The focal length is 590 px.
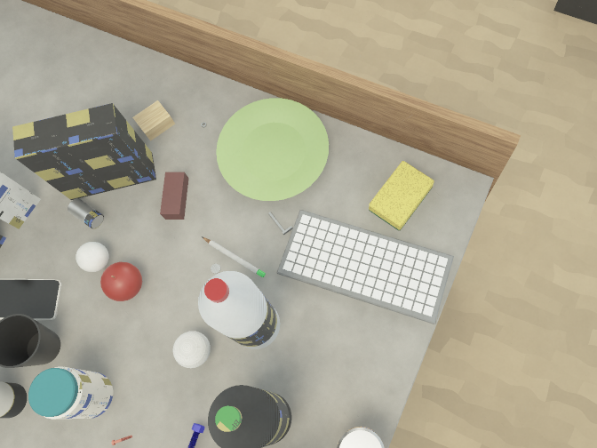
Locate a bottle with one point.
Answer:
[238,310]

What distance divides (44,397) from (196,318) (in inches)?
10.87

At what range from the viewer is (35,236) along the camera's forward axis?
3.848ft

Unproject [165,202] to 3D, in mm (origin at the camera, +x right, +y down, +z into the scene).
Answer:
(-252, -41, 1134)

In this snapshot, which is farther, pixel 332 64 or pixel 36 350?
pixel 332 64

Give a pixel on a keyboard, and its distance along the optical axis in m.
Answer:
(366, 266), 1.069 m

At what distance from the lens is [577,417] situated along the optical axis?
1760 millimetres

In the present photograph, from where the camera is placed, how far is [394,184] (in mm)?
1098

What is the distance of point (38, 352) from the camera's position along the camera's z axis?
1011 millimetres

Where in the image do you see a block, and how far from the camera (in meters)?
(174, 196), 1.136 meters

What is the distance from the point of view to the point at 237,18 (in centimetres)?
234.5

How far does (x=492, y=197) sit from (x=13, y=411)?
156.6 cm

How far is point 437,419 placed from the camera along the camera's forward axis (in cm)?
180.2

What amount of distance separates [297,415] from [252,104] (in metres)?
0.607

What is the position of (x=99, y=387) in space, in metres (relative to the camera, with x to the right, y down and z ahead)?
(-0.332, 0.274, 1.008)

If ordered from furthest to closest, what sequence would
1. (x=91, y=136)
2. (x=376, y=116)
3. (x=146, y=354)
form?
(x=376, y=116)
(x=146, y=354)
(x=91, y=136)

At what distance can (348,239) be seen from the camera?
1.088m

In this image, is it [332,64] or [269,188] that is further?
[332,64]

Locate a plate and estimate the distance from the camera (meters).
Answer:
[272,149], 1.176 meters

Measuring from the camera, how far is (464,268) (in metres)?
1.940

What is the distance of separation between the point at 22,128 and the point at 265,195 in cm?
42.9
